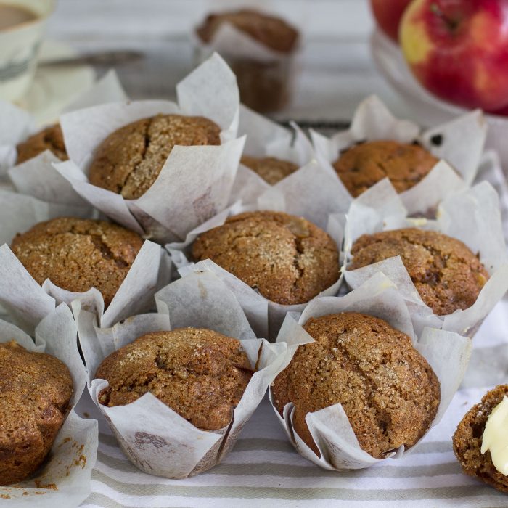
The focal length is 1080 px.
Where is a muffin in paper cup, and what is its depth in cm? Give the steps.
Pixel: (153, 416)
Edge pixels: (150, 472), (211, 272)
Apparent size = sqrt((211 - 150)^2 + (472 - 272)^2) = 209 px
Actual size ≈ 9.3 cm
Distance = focal length * actual size / apparent size = 1080 * 9.3 / 209 = 48.1 cm
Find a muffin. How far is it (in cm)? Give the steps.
Pixel: (361, 382)
Edge pixels: (294, 355), (436, 412)
Apparent size = sqrt((436 - 294)^2 + (412 - 355)^2) = 153 px
Actual size ≈ 6.8 cm
Distance = focal length * actual size / apparent size = 1080 * 6.8 / 153 = 48.0 cm
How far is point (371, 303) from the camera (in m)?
0.511
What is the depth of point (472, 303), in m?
0.526
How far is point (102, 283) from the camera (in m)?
0.523
